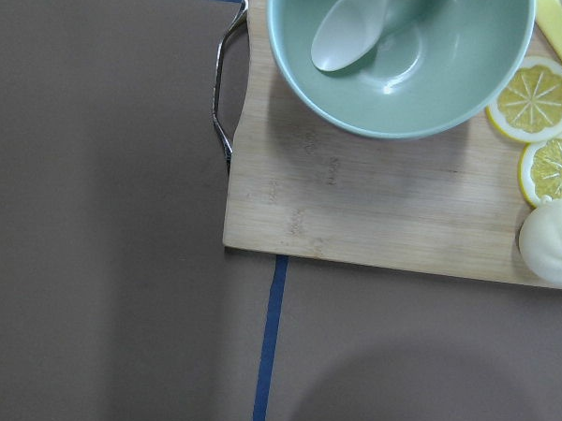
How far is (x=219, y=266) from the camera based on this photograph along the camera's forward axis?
1.044 ft

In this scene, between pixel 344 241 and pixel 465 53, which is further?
pixel 344 241

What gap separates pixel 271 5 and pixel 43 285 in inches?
10.16

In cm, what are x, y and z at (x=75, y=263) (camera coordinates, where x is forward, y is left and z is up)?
(32.3, 15.3, -3.9)

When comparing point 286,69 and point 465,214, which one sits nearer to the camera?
point 286,69

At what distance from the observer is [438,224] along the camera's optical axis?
30.1 centimetres

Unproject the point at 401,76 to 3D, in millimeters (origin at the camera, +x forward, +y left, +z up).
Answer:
(274, -77, 86)

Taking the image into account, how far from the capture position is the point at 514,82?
28.9cm

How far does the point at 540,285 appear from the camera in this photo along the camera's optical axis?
302 millimetres

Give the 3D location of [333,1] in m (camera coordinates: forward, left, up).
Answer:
(0.263, -0.032, 0.128)

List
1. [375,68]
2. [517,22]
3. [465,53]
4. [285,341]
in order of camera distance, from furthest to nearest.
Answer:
[285,341] > [375,68] > [465,53] > [517,22]

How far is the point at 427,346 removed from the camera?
0.32 metres

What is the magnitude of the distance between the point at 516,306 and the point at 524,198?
0.08 metres

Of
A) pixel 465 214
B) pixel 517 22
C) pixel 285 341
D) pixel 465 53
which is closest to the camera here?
pixel 517 22

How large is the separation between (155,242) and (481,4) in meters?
0.26

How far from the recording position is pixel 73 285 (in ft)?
1.06

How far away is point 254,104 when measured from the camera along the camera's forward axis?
29.9 centimetres

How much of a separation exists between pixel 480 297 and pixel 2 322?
35.7 cm

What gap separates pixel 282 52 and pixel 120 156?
150 millimetres

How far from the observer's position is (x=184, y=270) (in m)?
0.32

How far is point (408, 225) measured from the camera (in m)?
0.30

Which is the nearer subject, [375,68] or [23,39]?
[375,68]

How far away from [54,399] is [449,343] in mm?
299
